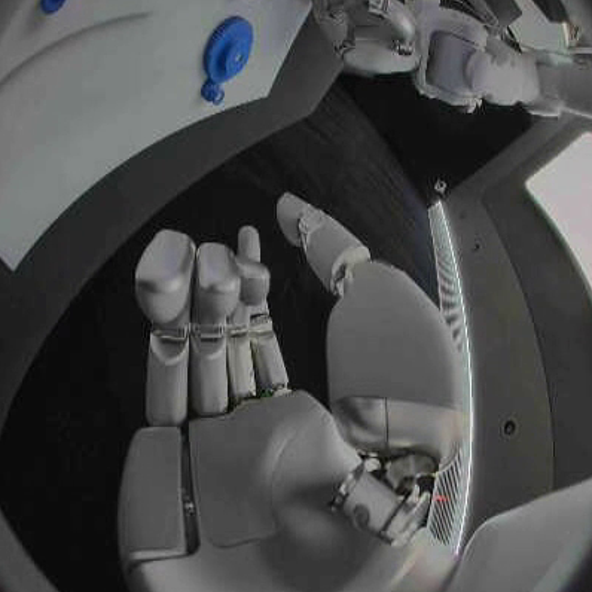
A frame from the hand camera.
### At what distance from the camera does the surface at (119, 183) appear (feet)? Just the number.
0.5

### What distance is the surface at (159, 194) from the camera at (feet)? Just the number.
0.8

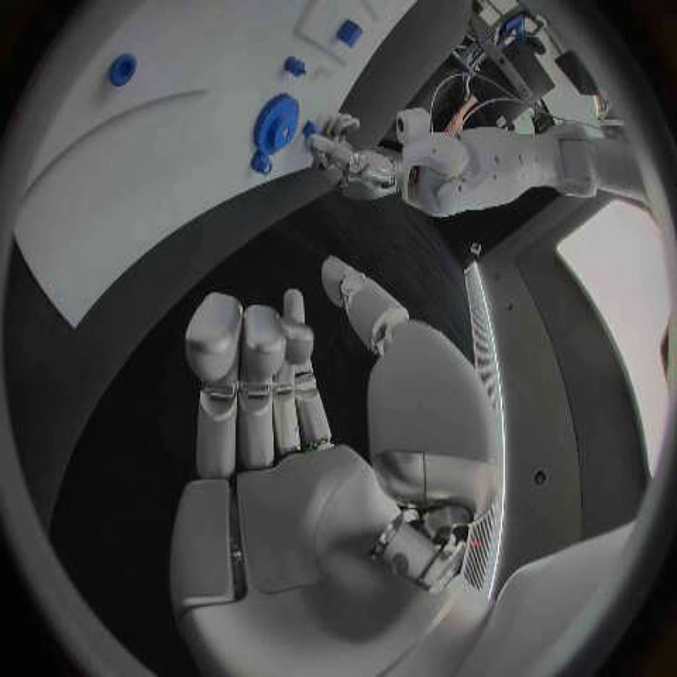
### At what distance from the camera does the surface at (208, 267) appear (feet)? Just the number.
0.9

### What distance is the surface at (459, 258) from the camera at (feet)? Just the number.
8.2

